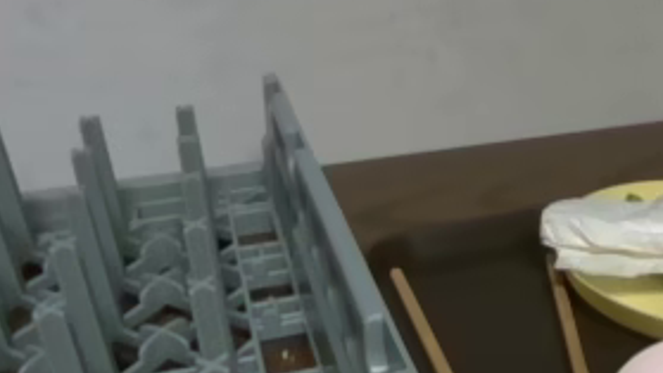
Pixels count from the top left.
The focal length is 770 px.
Prompt: Compute the depth of point [528, 150] in camera coordinates. I need it in cm. Reply in plain English.
Response: The depth at point [528, 150] is 63.8 centimetres.

Prompt: Determine the distance from point [155, 279] to point [611, 286]. I need it in cm. Reply in plain English.
Response: The distance from point [155, 279] to point [611, 286] is 25.3 centimetres.

Prompt: Please tell me the depth of point [611, 286] as seen from the camera. I need it in cm. Reply in plain English.
Response: The range from the camera to point [611, 286] is 41.3 centimetres.

Prompt: For this image, determine the depth of point [122, 193]. I need it in cm. Reply in plain English.
Response: From the viewpoint of this photo, point [122, 193] is 53.9 centimetres away.

Prompt: is point [464, 348] more distant from the lens than point [215, 81]
True or false?
Response: False.

Prompt: Figure out whether point [155, 279] or point [150, 188] is nearer the camera. Reply in plain English.
Response: Of point [150, 188] and point [155, 279], the camera is closer to point [155, 279].

Prompt: What's the distance between point [150, 188] and point [122, 193]? I need it in cm. Reply in plain English.
Response: Point [150, 188] and point [122, 193] sit about 1.8 centimetres from each other.

